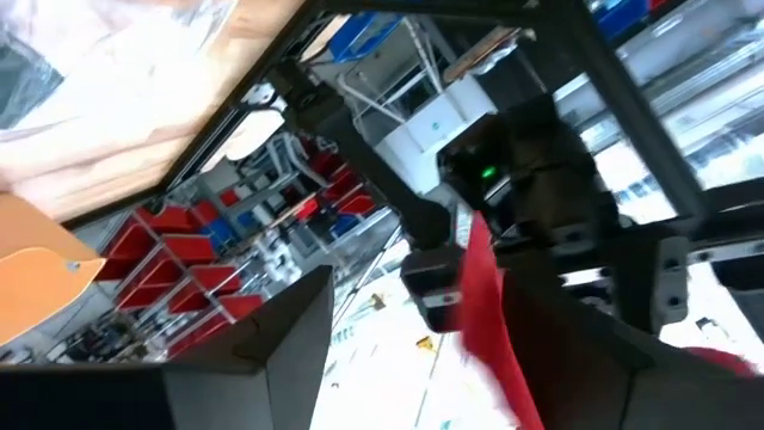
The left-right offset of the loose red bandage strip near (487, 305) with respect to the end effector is 0.7 inches right.
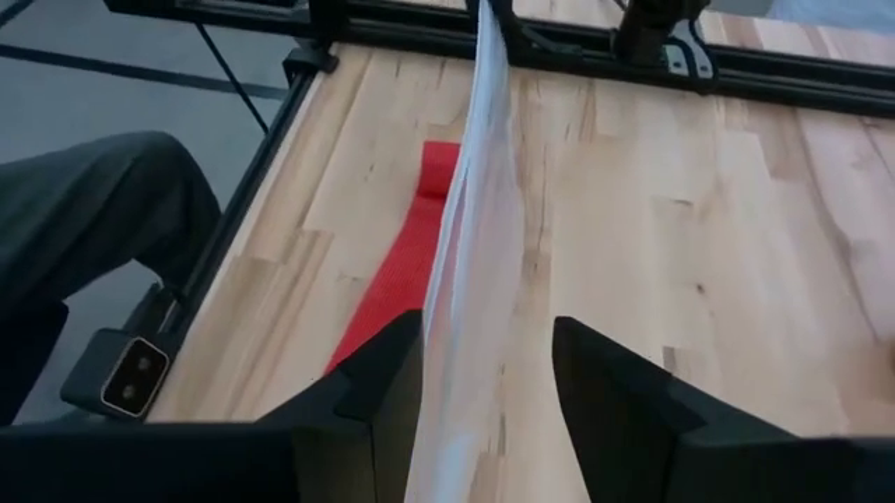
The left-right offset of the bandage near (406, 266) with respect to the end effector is 1.9 inches left.
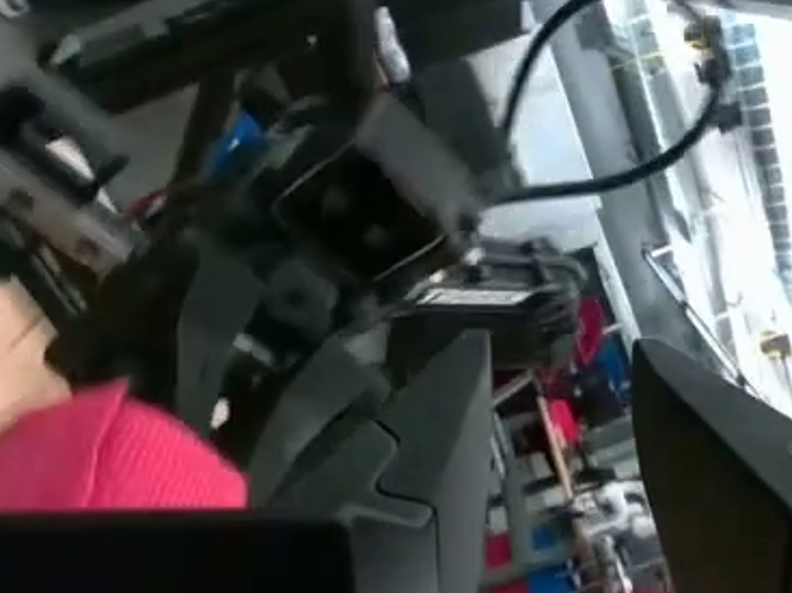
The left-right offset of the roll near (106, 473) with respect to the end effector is 2.9 inches left.
